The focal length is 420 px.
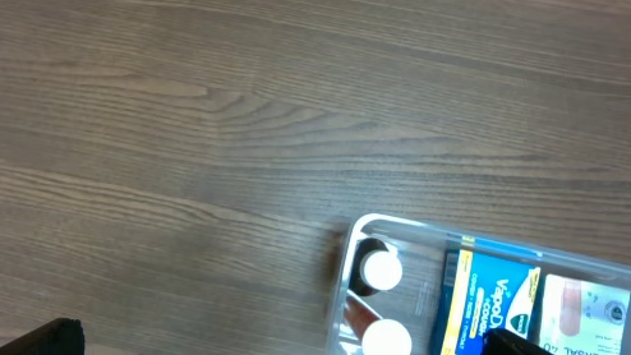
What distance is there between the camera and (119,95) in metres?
0.429

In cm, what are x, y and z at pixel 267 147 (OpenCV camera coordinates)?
(-5.1, -3.1, 43.9)

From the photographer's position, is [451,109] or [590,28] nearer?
[451,109]

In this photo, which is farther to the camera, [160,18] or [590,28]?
[590,28]

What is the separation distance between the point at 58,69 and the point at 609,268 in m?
0.599

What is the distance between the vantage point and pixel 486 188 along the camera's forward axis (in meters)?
0.461

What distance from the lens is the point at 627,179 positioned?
482 millimetres

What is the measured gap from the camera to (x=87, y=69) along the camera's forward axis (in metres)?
0.430

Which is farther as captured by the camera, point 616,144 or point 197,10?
point 616,144

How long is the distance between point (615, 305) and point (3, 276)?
598 millimetres

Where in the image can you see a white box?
[585,317]

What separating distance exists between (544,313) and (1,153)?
0.565 meters

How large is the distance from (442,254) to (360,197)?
104 mm

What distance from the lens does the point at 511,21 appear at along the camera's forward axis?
49.5 centimetres

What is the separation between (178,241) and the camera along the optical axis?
413 mm

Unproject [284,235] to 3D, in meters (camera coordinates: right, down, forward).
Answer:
(-0.033, 0.060, 0.427)

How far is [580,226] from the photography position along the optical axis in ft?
1.532

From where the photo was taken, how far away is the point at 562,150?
478 millimetres
